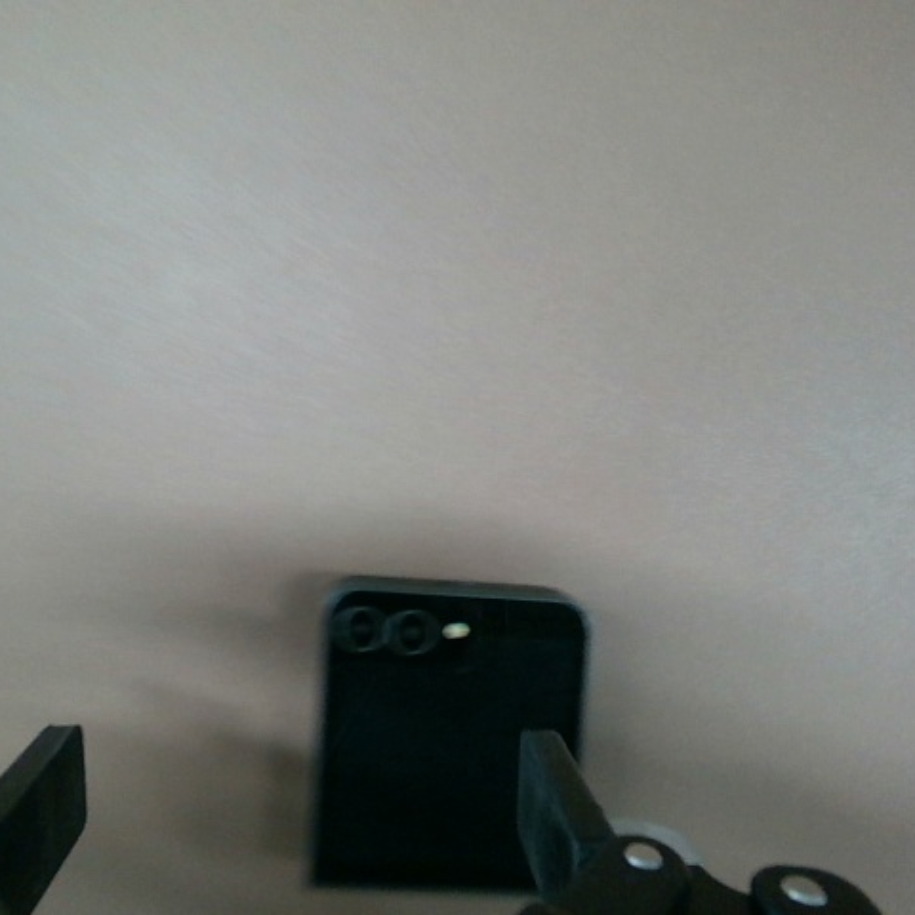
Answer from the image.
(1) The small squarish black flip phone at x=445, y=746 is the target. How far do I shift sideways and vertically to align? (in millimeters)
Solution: right: 33 mm, down: 7 mm
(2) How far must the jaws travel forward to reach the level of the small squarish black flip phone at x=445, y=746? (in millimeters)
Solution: 13 mm
